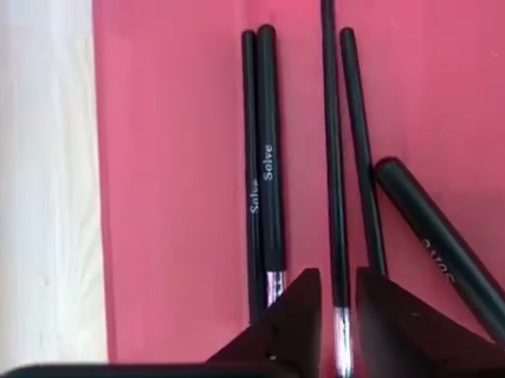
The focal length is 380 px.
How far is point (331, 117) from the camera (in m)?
0.124
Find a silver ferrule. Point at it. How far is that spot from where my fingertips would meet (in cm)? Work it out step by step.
Where the fingertips would meet: at (343, 283), depth ~ 11.0 cm
Silver ferrule: at (343, 341), depth ~ 12.6 cm
Ahead = object depth - fingertip depth = 12.6 - 11.0 = 1.6 cm
Right of the fingertips ~ 0.2 cm
Down from the fingertips ~ 2.2 cm
Distance = sqrt(ahead**2 + right**2 + down**2) = sqrt(1.6**2 + 0.2**2 + 2.2**2) = 2.7 cm
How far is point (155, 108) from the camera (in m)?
0.137
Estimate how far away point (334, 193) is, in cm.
12.5
